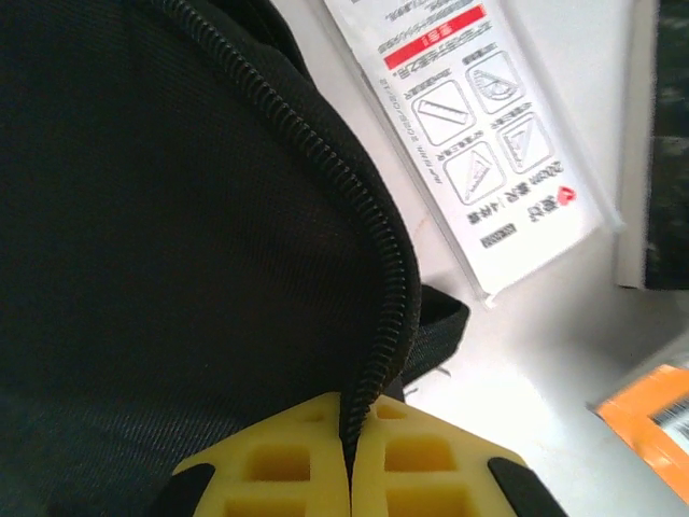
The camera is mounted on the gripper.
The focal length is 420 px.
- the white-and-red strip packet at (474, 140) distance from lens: 8.3 inches
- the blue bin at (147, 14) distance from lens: not in the image
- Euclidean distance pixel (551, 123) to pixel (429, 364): 5.3 inches
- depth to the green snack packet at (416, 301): green snack packet not found
